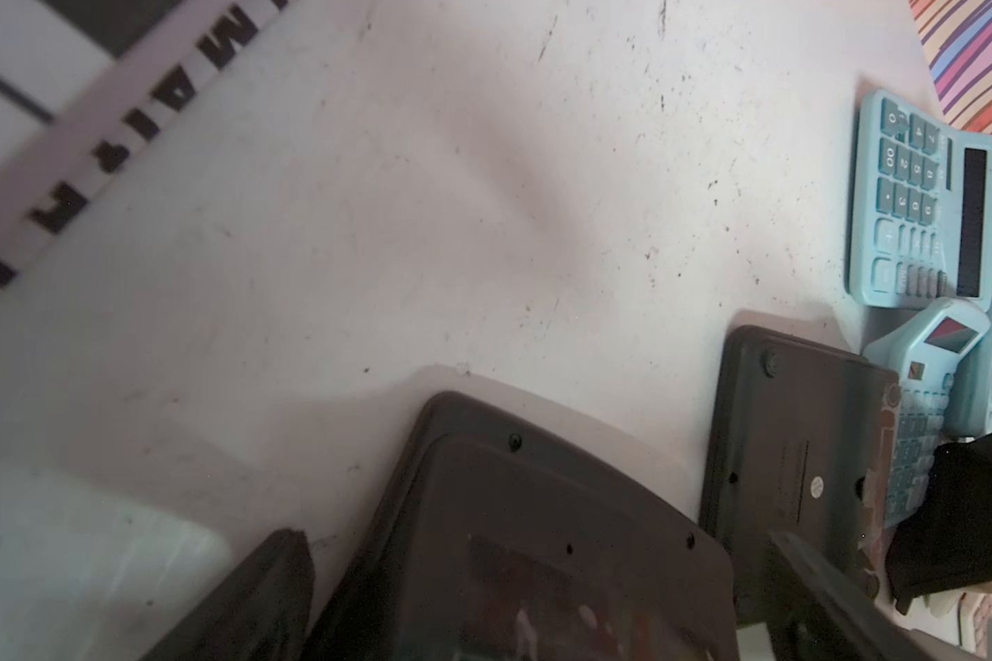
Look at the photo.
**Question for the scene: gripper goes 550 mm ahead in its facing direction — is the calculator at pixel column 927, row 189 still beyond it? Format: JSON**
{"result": false}

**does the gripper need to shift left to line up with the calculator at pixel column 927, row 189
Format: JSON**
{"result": false}

